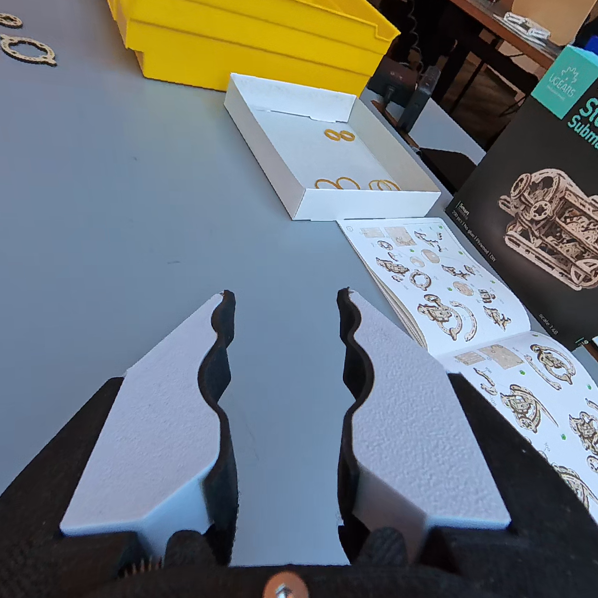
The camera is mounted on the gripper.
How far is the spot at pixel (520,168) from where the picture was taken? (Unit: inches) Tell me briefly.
The spot at pixel (520,168) has a depth from the camera of 15.0 in.
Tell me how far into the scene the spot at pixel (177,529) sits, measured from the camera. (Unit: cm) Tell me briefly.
The distance between the lens and the spot at pixel (177,529) is 6.4 cm.
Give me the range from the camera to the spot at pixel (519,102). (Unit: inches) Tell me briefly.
Seen from the camera, the spot at pixel (519,102) lies at a depth of 166.0 in.
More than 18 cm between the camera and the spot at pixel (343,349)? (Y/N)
Y
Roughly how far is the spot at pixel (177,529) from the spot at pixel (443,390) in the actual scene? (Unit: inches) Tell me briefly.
The distance from the spot at pixel (177,529) to the spot at pixel (443,390) is 2.4 in.
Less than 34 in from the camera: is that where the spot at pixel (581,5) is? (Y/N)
N
